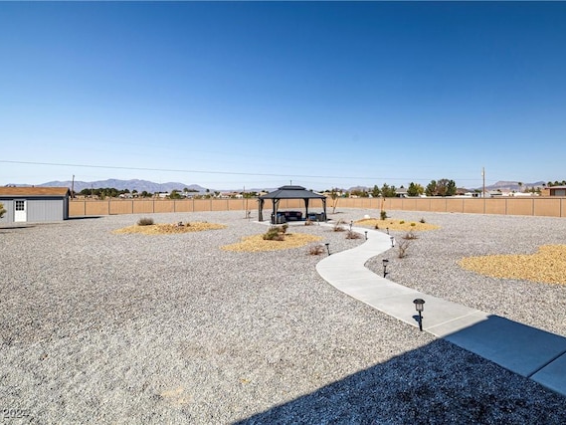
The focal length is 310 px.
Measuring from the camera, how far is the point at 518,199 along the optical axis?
1354 inches

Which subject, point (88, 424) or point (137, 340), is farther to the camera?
point (137, 340)

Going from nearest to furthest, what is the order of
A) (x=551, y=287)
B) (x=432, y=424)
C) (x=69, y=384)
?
(x=432, y=424) < (x=69, y=384) < (x=551, y=287)

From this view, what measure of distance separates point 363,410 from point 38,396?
4.14m

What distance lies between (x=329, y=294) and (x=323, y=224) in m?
18.8

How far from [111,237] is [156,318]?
15.4 meters

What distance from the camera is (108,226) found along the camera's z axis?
26.4m

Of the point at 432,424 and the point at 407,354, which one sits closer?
the point at 432,424

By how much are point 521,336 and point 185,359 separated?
5.70m

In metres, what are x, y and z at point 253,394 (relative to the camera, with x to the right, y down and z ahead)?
(-0.39, 2.38, 4.05)

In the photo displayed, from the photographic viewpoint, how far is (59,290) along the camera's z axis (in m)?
8.75

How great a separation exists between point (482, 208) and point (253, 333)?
40.8 meters

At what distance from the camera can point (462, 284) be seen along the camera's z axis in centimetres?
873

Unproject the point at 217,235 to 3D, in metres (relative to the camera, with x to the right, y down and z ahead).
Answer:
(-4.31, 1.52, 20.52)

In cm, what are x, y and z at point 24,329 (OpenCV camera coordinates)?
(-503, 229, 617)

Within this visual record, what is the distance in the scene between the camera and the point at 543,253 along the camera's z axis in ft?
41.6

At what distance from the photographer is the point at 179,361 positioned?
4867mm

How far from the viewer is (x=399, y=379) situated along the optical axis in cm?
426

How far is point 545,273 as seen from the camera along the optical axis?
31.5 ft

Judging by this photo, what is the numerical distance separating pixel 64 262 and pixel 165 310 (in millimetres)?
7880

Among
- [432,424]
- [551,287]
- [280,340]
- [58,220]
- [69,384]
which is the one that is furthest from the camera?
[58,220]

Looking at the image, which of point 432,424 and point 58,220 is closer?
point 432,424

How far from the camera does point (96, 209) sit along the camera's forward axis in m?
40.5
